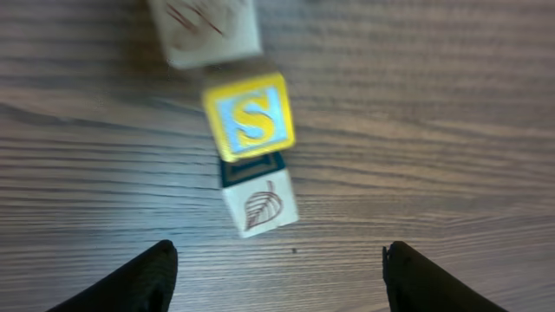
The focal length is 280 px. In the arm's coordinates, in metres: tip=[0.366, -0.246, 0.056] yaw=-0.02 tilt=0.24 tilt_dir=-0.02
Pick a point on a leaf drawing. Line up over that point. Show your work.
Leaf drawing: pixel (263, 204)
Spot straight below the gripper: (257, 197)
Error right in the image ~ 0.003 m
Error up in the image ~ -0.005 m
Image right, in the arm's axes = (cos(yaw), sin(yaw)) = (cos(-0.02), sin(-0.02)) = (1.000, -0.020)
Image up, in the arm's axes = (-sin(yaw), cos(yaw)) = (0.020, 1.000)
Move = error right * image right + error up * image up = 0.003 * (1.000, -0.020) + (-0.005) * (0.020, 1.000) = (0.003, -0.005) m
New position = tip + move = (0.366, -0.246) + (0.003, -0.005) = (0.369, -0.251) m
Length of the move = sqrt(0.003**2 + (-0.005)**2) = 0.006 m
Lined up before moving (within 0.02 m)? 0.006 < 0.02, so yes
